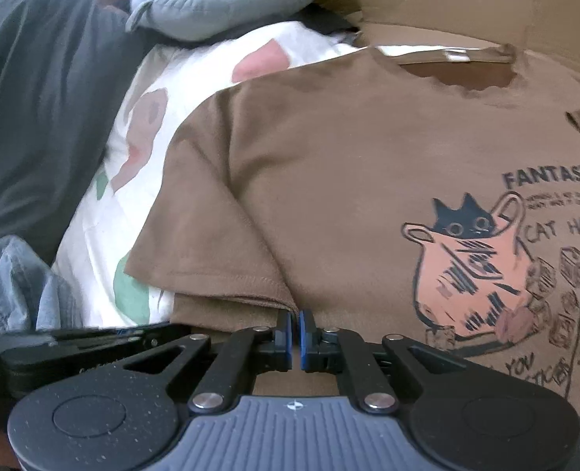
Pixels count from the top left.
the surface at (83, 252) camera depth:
30.7 cm.
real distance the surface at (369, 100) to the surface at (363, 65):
6.2 cm.
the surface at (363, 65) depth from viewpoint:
28.4 cm.
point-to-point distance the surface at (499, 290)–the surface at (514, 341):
3.5 cm.
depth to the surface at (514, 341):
13.0 cm.
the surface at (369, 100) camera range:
26.4 cm.
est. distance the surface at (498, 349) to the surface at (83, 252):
43.7 cm.
